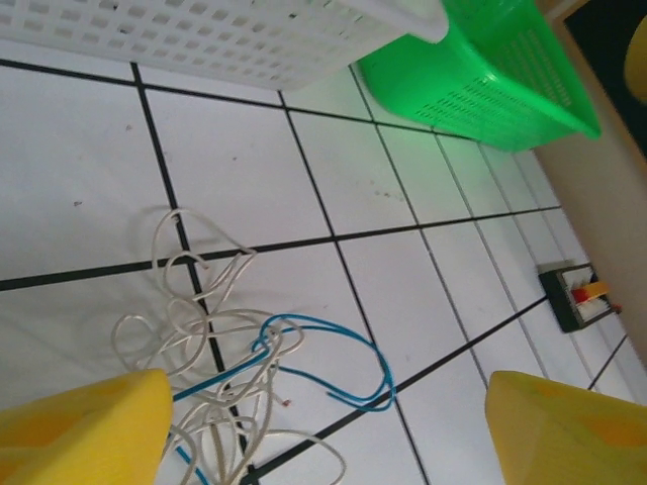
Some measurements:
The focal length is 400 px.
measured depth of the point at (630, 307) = 60 cm
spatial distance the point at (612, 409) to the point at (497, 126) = 41 cm
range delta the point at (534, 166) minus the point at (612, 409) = 52 cm
